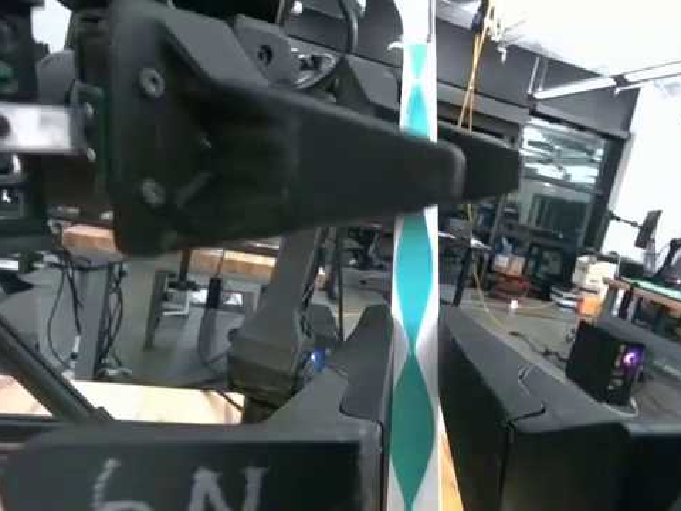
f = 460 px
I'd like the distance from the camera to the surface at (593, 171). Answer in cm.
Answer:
497.4 centimetres from the camera.
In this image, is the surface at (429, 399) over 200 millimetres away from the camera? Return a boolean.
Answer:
false
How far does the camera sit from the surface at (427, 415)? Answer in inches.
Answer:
Approximately 3.6 inches.
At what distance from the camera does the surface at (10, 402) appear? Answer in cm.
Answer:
Estimated at 55.2 centimetres.
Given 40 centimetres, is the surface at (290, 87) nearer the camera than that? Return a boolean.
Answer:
true
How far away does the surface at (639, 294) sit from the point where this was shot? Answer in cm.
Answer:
Somewhere near 313.6 centimetres.
